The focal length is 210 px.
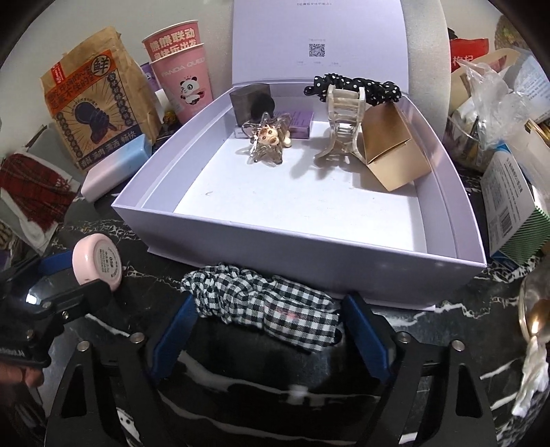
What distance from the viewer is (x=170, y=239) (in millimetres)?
125

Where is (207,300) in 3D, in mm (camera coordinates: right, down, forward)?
(-34, 35, 106)

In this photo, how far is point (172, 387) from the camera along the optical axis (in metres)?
0.099

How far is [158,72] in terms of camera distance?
204 millimetres

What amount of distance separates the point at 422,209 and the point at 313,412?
0.167 meters

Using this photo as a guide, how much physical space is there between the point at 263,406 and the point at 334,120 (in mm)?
205

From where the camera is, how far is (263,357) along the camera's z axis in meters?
0.108

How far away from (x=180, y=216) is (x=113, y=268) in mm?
101

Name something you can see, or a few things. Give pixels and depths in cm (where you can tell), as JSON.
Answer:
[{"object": "star keychain", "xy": [266, 141], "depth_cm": 18.1}, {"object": "dark bottle", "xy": [251, 102], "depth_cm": 19.8}, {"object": "black-and-white checked scrunchie", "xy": [264, 298], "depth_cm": 10.2}, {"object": "gold carton", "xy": [391, 148], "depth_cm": 13.0}, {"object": "open lilac box", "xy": [308, 247], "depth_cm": 8.6}, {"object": "box lid", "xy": [319, 37]}]

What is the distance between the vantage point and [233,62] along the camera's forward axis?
8.30 inches

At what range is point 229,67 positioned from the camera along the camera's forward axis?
236 mm

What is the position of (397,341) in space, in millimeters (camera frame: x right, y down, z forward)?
(52, 43, 67)

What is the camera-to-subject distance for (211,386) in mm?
99

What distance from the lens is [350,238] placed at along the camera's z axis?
5.61 inches

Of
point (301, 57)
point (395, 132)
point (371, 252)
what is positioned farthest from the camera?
point (301, 57)

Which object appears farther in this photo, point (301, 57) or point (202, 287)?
point (301, 57)

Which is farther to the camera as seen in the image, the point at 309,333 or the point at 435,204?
the point at 435,204

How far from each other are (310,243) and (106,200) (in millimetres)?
289
